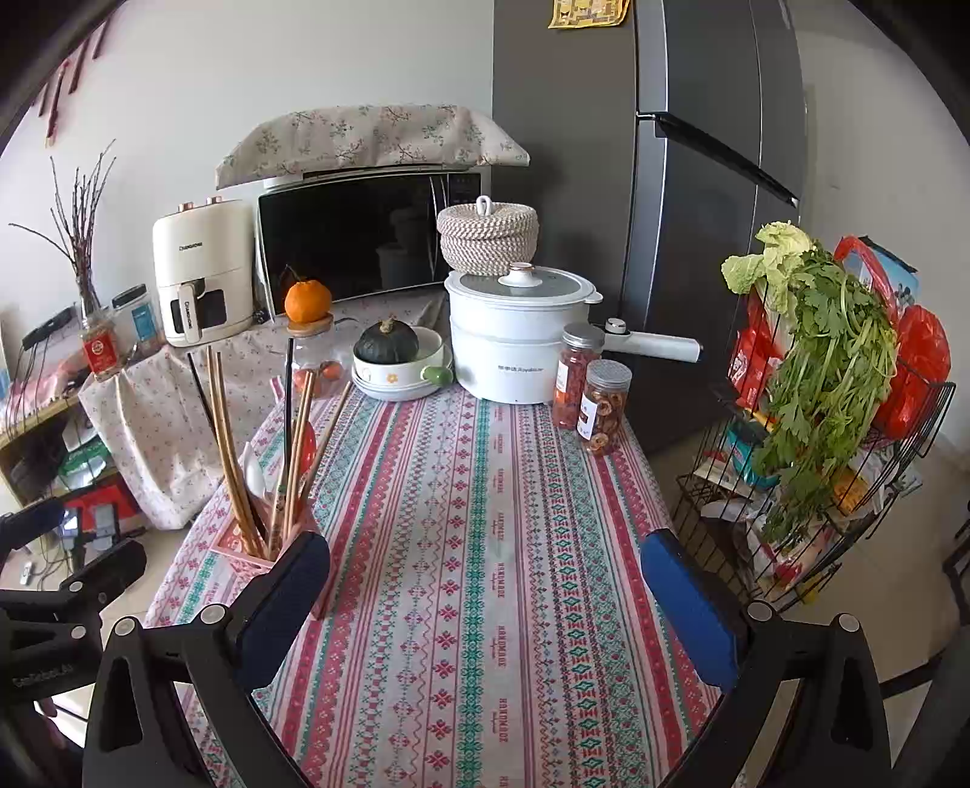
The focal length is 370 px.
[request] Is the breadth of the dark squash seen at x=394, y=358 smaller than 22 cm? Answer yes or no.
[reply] yes
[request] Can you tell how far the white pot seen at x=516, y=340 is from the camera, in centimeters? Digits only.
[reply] 50.0
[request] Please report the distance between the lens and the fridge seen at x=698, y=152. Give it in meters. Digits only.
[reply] 0.469
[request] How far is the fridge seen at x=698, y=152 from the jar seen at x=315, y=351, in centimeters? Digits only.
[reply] 78.4
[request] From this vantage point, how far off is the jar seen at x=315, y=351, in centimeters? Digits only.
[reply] 56.9
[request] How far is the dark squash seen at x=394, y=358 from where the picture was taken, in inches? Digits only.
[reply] 21.8
